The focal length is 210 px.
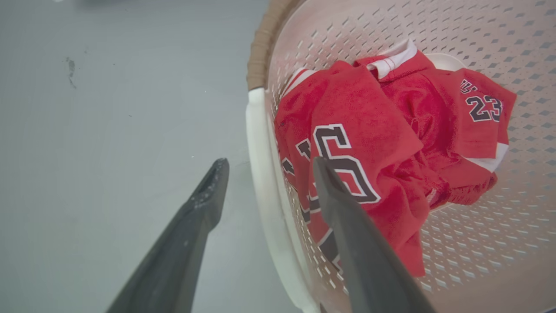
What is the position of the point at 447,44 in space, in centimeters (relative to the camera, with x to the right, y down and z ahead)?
(19.1, -11.8, 22.9)

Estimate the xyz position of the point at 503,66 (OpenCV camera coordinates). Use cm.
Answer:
(25.1, -9.3, 22.1)

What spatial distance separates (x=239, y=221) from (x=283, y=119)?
0.16m

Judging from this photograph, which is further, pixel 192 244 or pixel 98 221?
pixel 98 221

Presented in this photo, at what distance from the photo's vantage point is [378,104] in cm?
15.7

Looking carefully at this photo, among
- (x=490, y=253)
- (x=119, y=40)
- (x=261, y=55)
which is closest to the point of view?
(x=261, y=55)

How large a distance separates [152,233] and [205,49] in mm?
248

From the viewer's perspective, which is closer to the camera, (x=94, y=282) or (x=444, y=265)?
(x=444, y=265)

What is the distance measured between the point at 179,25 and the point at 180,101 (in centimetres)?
9.9

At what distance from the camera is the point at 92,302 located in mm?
277

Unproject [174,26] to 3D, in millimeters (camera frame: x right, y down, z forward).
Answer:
(-133, -160, 271)

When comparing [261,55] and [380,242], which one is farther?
[261,55]

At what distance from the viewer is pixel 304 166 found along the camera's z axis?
0.17 m

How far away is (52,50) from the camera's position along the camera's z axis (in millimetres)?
275

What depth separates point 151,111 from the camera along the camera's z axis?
0.27 meters

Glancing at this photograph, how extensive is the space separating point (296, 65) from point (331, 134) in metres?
0.07

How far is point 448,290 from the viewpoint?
160 mm

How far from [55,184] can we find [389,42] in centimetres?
45.4

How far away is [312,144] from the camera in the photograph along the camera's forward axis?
16.9cm

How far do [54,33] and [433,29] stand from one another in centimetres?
47.4

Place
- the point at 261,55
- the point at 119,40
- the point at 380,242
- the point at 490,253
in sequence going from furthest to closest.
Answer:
the point at 119,40, the point at 490,253, the point at 261,55, the point at 380,242

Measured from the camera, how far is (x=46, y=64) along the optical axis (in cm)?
27.6

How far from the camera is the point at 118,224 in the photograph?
0.28m
